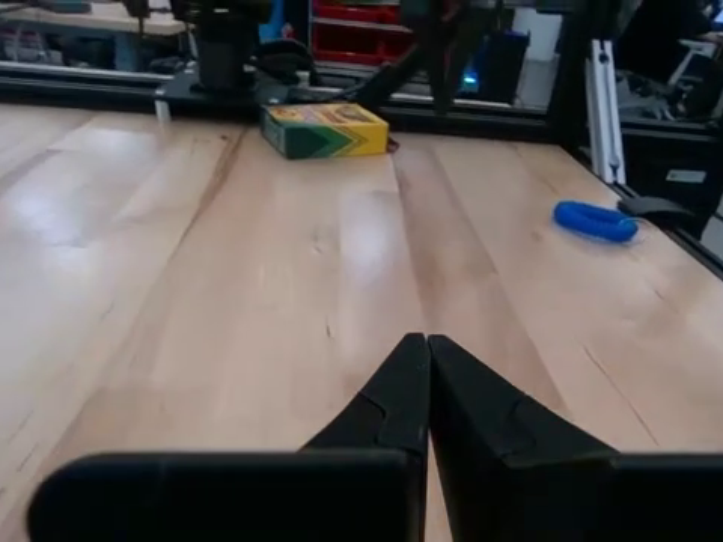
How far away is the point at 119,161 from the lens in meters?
0.383

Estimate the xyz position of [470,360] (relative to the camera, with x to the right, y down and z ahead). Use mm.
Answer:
(20, 16, 89)

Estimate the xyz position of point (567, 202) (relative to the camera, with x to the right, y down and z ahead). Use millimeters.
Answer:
(152, -51, 354)

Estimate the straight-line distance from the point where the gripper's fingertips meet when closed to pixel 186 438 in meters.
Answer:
0.106

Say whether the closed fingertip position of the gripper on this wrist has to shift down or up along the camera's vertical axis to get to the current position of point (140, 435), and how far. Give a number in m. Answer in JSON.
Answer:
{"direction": "down", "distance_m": 0.037}

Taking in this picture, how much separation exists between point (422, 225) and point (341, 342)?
0.136m

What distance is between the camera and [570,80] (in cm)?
49.6

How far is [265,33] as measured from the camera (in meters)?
0.560

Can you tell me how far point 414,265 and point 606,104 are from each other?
0.317 meters

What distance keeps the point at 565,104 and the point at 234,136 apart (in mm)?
341

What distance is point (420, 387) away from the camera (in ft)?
0.256

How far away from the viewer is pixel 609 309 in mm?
259

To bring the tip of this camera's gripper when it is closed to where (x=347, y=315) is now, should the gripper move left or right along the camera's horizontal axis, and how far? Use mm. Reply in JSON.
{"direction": "left", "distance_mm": 22}

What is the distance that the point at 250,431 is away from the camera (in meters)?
0.175

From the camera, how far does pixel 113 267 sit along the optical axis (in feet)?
0.847

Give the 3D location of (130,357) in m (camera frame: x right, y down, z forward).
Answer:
(-0.094, 0.036, 0.203)

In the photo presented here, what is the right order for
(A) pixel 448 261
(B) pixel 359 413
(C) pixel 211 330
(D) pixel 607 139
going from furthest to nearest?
(D) pixel 607 139 → (A) pixel 448 261 → (C) pixel 211 330 → (B) pixel 359 413

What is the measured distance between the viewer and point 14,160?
36.9cm

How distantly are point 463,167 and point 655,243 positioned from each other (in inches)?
6.71

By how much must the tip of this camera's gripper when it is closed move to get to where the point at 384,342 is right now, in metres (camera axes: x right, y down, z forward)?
(-0.004, 0.013, 0.113)

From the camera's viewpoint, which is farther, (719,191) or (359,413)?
(719,191)

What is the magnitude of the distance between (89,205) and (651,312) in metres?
0.343

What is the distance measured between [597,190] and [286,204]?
0.270 m

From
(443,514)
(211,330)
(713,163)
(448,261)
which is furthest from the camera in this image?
(713,163)

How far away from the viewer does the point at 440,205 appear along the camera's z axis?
362mm

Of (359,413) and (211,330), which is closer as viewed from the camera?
(359,413)
